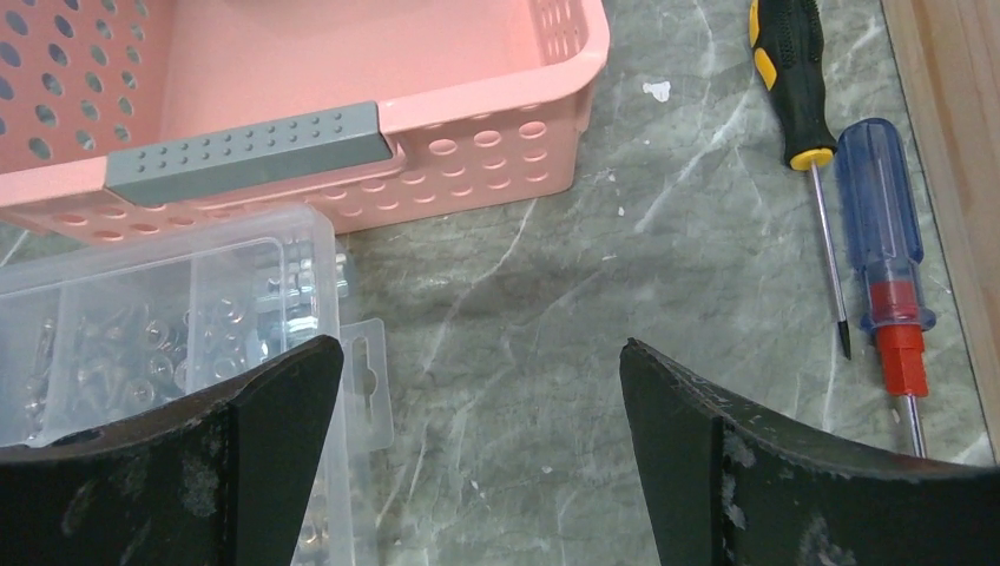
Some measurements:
The gap from the gripper tips to the screwdriver at column 785, row 32 is around one hundred seventy-six millimetres.
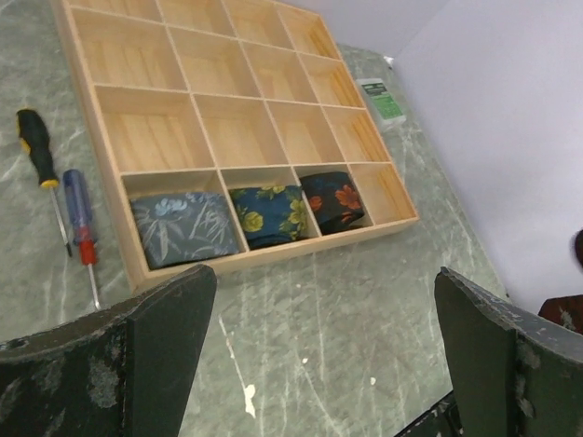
The gap from the gripper tips to the screwdriver at column 33, row 134 is around three hundred ninety-four millimetres.
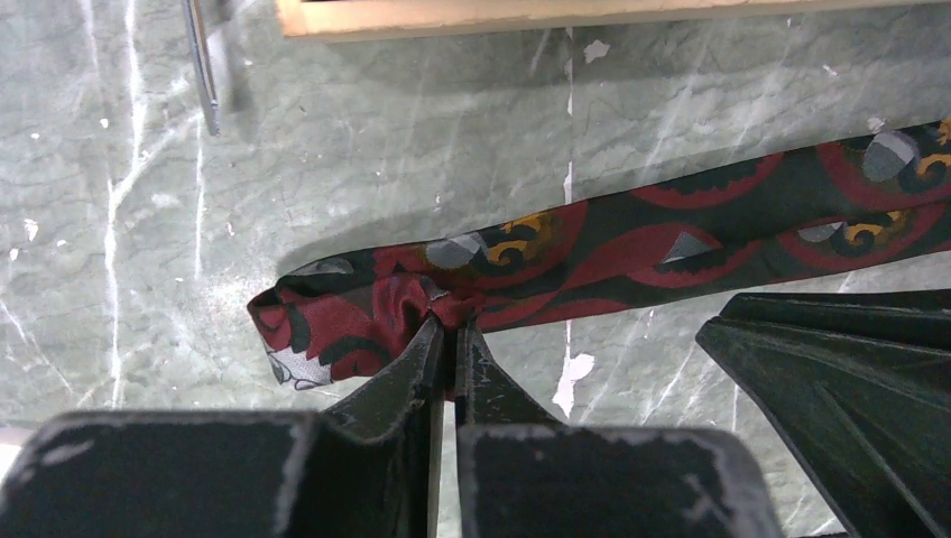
The gap from the gripper tips to the overlapping fabric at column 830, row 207 is around one hundred forty-seven millimetres.
